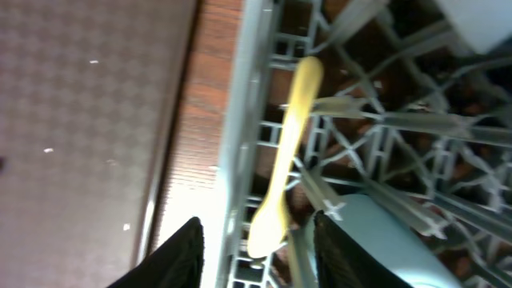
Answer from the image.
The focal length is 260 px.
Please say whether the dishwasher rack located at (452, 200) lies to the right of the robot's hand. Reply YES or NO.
YES

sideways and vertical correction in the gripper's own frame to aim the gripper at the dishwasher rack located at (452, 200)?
14.4 centimetres right, 4.5 centimetres down

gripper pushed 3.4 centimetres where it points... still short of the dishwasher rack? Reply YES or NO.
YES

